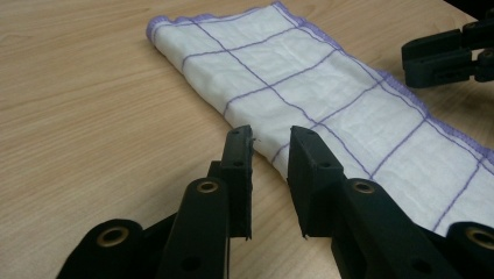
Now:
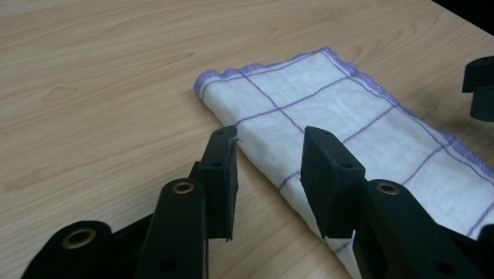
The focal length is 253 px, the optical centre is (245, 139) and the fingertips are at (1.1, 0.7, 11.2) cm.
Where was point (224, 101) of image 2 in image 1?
[172, 41]
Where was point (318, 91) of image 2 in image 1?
[267, 38]
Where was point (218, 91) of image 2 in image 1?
[167, 33]
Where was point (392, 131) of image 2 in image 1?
[333, 71]
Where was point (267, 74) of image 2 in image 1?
[218, 23]
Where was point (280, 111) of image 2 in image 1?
[227, 52]
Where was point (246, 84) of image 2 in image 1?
[196, 29]
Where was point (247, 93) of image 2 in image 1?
[196, 36]
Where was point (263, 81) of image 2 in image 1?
[214, 28]
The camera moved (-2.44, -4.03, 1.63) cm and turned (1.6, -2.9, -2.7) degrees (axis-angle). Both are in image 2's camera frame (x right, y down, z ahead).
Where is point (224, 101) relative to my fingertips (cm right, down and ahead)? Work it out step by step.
Same point in image 1: (172, 41)
Lens distortion: small
With the camera's turn undone = (172, 41) rotated by (-1.6, 2.9, 2.7) degrees = (191, 47)
Disparity in y = 47 - 101 = -54 px
Pixels from centre = 47 - 139 = -92 px
Depth = (focal length * move down - pixels from centre * move ahead) / disparity = (253 * (-4.03) - (-92) * 1.63) / (-54) = (-1019.59 - (-149.96)) / (-54) = -869.63 / (-54) = 16.1 cm
Right of the camera = (x - centre x) * depth / focal length = (224 - 245) * 16.1 / 253 = -1.3 cm
Down from the camera = (y - centre y) * depth / focal length = (101 - 139) * 16.1 / 253 = -2.4 cm
Offset = (right, down, depth) - fingertips = (-1.3, -2.4, 16.1) - (1.1, 0.7, 11.2) = (-2.4, -3.1, 4.9) cm
Would the fingertips close on that exact spot? no
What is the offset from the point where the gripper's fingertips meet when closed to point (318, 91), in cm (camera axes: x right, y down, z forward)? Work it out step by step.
Same point in image 1: (267, 38)
Lens distortion: small
With the camera's turn undone = (267, 38) rotated by (-1.6, 2.9, 2.7) degrees = (284, 47)
Disparity in y = 47 - 91 = -44 px
Pixels from centre = 47 - 139 = -92 px
Depth = (focal length * move down - pixels from centre * move ahead) / disparity = (253 * (-4.03) - (-92) * 1.63) / (-44) = (-1019.59 - (-149.96)) / (-44) = -869.63 / (-44) = 19.8 cm
Right of the camera = (x - centre x) * depth / focal length = (318 - 245) * 19.8 / 253 = 5.7 cm
Down from the camera = (y - centre y) * depth / focal length = (91 - 139) * 19.8 / 253 = -3.8 cm
Offset = (right, down, depth) - fingertips = (5.7, -3.8, 19.8) - (1.1, 0.7, 11.2) = (4.6, -4.5, 8.6) cm
Would the fingertips close on that exact spot? no
